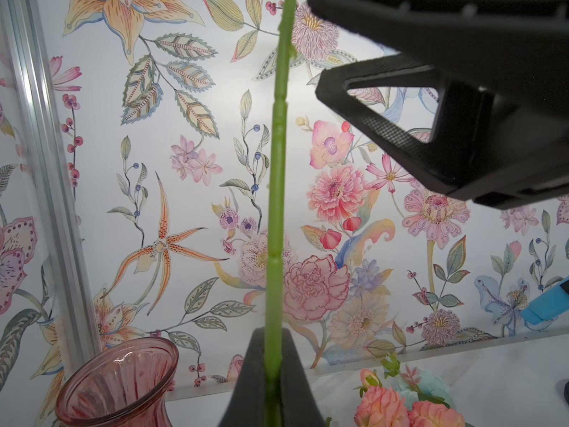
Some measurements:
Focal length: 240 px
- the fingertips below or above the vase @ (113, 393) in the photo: Above
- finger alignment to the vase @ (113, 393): Left: 6.4 inches / down: 7.0 inches
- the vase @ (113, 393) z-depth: 9.6 inches
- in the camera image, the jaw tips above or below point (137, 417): Above
